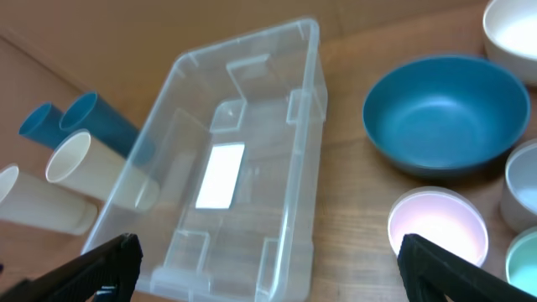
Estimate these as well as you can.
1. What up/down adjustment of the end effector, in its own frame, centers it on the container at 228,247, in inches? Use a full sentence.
The gripper's vertical error to the container at 228,247, expressed in its own frame, is 9.1 inches down.
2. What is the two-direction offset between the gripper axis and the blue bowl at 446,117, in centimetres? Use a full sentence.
The in-plane displacement from the gripper axis to the blue bowl at 446,117 amounts to 24.7 centimetres to the right and 4.2 centimetres down.
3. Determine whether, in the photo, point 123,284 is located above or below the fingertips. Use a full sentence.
In the photo, point 123,284 is below the fingertips.
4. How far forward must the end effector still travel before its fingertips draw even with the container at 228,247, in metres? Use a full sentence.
For the fingertips to be even with the container at 228,247, the arm must advance 0.237 metres.
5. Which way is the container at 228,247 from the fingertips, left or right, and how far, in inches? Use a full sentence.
Compared with the fingertips, the container at 228,247 sits off to the side by 2.3 inches to the left.
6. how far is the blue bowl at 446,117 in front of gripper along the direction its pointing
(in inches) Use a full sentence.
The approach-axis offset between the TCP and the blue bowl at 446,117 is 11.4 inches.
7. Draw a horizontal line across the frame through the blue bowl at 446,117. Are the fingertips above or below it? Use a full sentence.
In the frame, the fingertips are below the blue bowl at 446,117.
